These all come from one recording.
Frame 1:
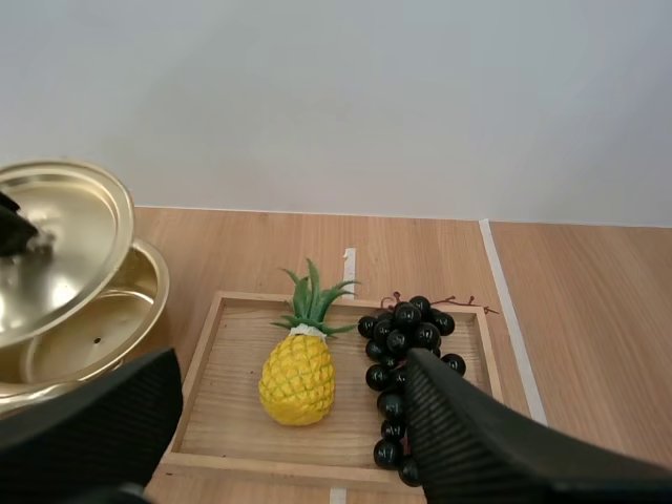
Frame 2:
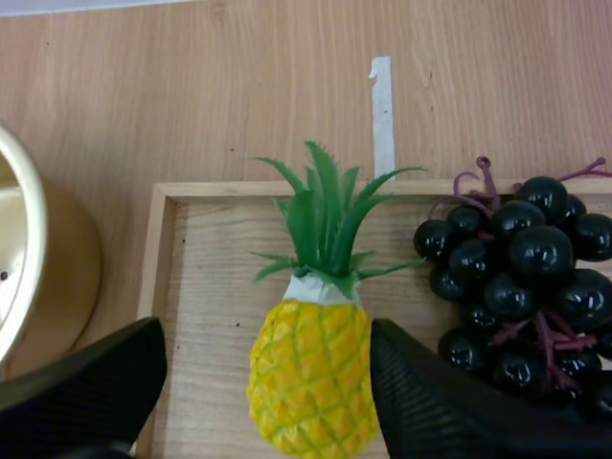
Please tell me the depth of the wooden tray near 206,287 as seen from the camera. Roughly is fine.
Its depth is about 0.21 meters.
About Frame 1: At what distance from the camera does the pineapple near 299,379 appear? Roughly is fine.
0.29 meters from the camera.
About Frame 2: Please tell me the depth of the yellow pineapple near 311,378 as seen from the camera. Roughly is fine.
It's roughly 0.14 meters from the lens.
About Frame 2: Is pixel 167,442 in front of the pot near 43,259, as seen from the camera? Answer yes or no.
No
